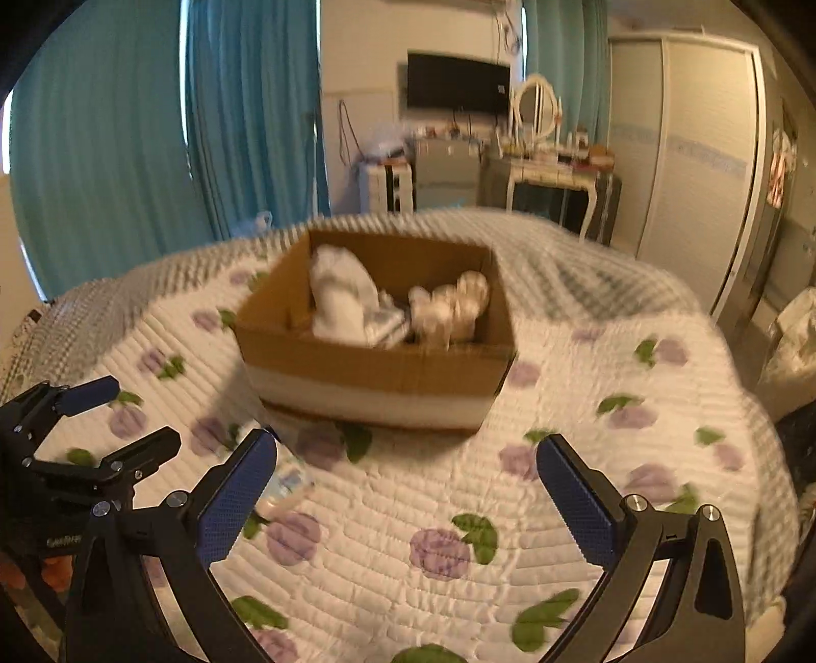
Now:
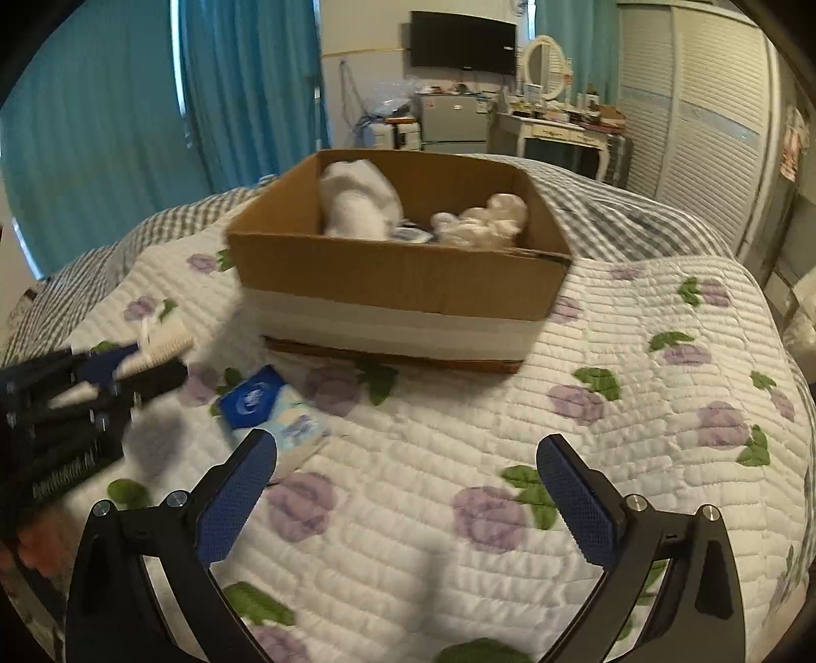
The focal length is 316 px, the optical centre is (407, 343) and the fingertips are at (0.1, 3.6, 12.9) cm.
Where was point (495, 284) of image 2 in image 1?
[448, 375]
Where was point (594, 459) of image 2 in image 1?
[532, 509]
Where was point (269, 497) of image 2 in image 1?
[268, 531]
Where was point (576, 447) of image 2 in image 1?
[518, 499]
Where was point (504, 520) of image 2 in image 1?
[451, 556]
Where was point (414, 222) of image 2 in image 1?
[392, 296]
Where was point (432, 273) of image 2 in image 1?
[399, 367]
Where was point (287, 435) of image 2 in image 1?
[281, 484]
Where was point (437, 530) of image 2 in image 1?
[397, 561]
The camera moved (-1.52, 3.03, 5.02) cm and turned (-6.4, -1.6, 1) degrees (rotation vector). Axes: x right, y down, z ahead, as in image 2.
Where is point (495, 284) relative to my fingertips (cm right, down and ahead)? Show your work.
Same point in image 1: (448, 375)
Lens distortion: small
With the camera's turn undone = (448, 375) rotated by (6.4, 1.6, -1) degrees = (457, 339)
Disparity in y = 339 - 284 = 55 px
Pixels from centre = 339 - 343 = -4 px
Depth = (focal length * move down - pixels from centre * move ahead) / disparity = (316 * 3.03 - (-4) * 5.02) / 55 = (957.48 - (-20.08)) / 55 = 977.56 / 55 = 17.8 cm
Right of the camera: about 5.1 cm
Down from the camera: about -3.5 cm
Offset = (right, down, depth) - fingertips = (5.1, -3.5, 17.8) - (0.1, 3.6, 12.9) = (5.0, -7.1, 4.9) cm
If I closed now, would that point be between the fingertips? no
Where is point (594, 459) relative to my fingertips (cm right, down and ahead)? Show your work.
Same point in image 1: (532, 509)
Lens distortion: too large to triangulate
Estimated depth: about 16.8 cm
Right of the camera: about 12.1 cm
Down from the camera: about 7.5 cm
Offset = (right, down, depth) - fingertips = (12.1, 7.5, 16.8) - (0.1, 3.6, 12.9) = (12.0, 3.9, 3.9) cm
If I closed now, would that point be between the fingertips? no
